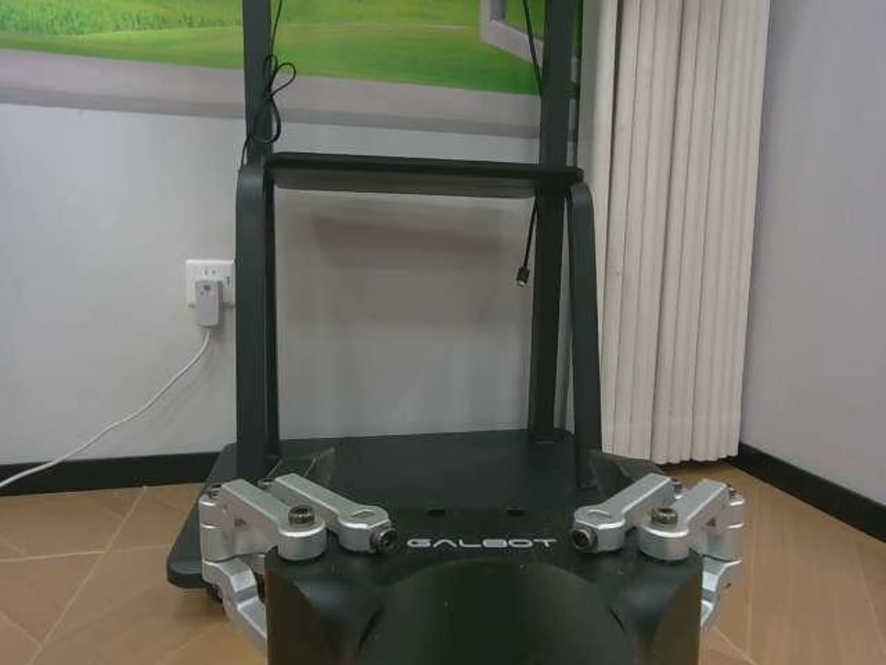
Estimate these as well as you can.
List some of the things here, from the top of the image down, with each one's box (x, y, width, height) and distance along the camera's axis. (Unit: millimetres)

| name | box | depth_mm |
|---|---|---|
| green landscape picture | [0, 0, 536, 94] | 1048 |
| black metal rack | [168, 0, 433, 587] | 914 |
| black cable | [241, 0, 57, 165] | 880 |
| beige curtain | [579, 0, 191, 463] | 1034 |
| white wall socket | [186, 259, 49, 47] | 1007 |
| white power adapter | [195, 280, 28, 47] | 994 |

